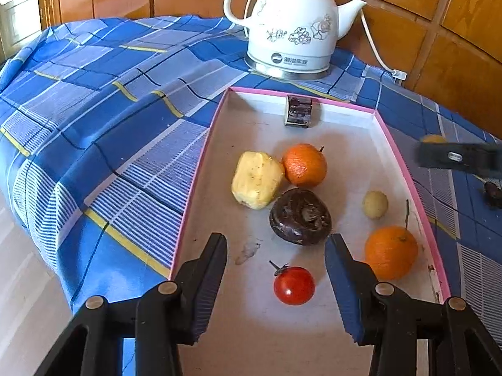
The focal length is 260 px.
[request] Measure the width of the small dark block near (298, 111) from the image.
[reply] about 3 cm
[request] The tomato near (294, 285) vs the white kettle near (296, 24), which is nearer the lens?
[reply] the tomato
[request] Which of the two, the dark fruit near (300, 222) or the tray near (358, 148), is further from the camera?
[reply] the tray
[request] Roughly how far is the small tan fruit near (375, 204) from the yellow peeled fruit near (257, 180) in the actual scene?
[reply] about 10 cm
